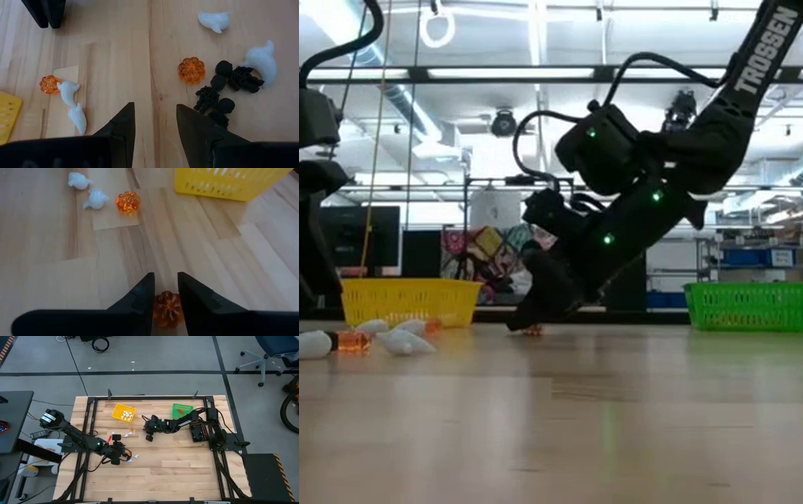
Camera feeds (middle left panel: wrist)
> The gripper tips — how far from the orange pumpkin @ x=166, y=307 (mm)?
It measures 22 mm.
